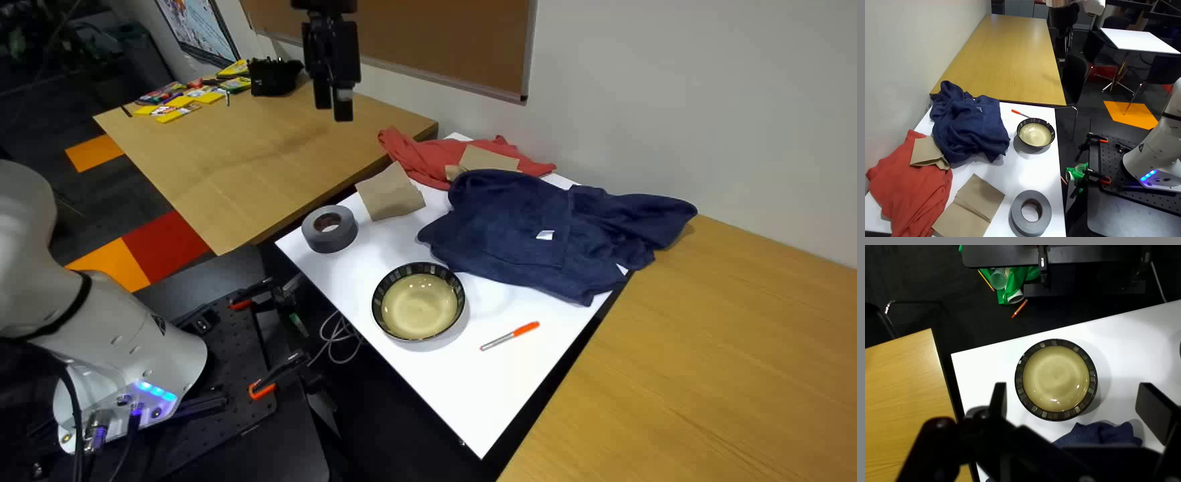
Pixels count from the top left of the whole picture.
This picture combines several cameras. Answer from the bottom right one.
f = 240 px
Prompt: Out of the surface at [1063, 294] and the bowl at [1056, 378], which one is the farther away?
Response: My answer is the surface at [1063, 294].

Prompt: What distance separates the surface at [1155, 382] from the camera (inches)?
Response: 23.9 in or so.

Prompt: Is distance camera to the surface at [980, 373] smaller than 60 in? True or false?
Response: True

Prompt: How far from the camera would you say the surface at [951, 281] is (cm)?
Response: 150.8 cm, roughly.

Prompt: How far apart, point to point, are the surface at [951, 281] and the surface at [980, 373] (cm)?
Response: roughly 104.5 cm

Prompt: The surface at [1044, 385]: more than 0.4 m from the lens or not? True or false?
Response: True

